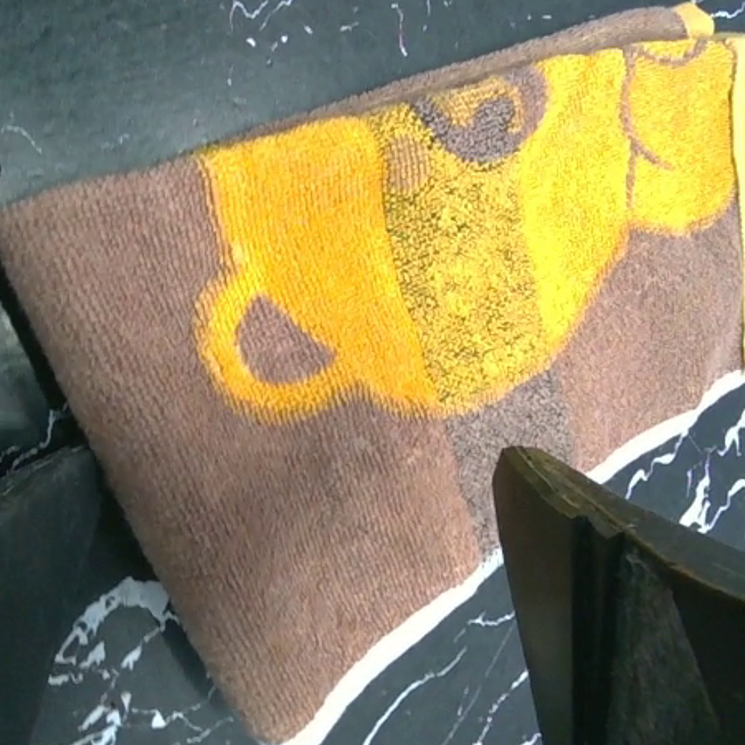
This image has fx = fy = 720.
(1) Checking alignment with the yellow towel at (425, 352): does the arm go left or right?
Solution: Right
(2) How far ahead of your fingertips is the yellow towel at (425, 352), counting only the way the gripper faces?
Solution: 0.039m
